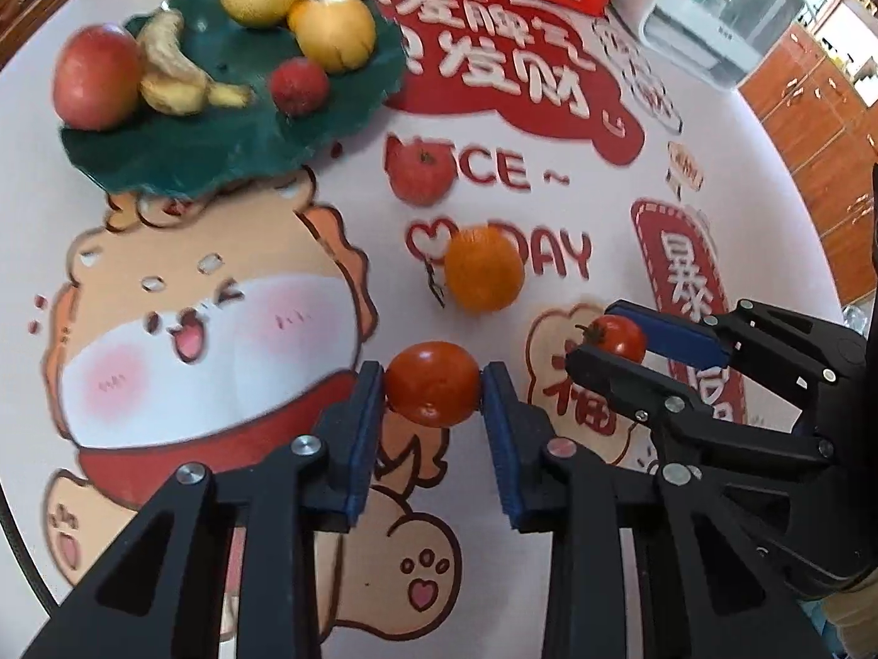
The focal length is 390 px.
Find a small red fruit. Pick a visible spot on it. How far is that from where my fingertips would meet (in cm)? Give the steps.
Where the fingertips would meet: pixel (426, 377), depth ≈ 13.1 cm
Small red fruit: pixel (420, 169), depth ≈ 18.4 cm
Ahead = object depth − fingertip depth = 18.4 − 13.1 = 5.3 cm
Right of the fingertips ≈ -0.3 cm
Down from the fingertips ≈ -8.7 cm
Straight-line distance = √(ahead² + right² + down²) = √(5.3² + (-0.3)² + (-8.7)²) = 10.2 cm
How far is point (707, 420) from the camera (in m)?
0.10
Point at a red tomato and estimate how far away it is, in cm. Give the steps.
Pixel: (430, 382)
Opposite edges: (432, 341), (432, 426)
Size in pixels = 426 − 341 = 85 px
True size ≈ 2.7 cm
Distance = focal length × true size / size in pixels = 390 × 2.7 / 85 = 12.4 cm
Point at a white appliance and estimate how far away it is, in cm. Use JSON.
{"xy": [697, 16], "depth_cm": 34.0}
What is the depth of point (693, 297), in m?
0.24
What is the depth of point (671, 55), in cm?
43.1
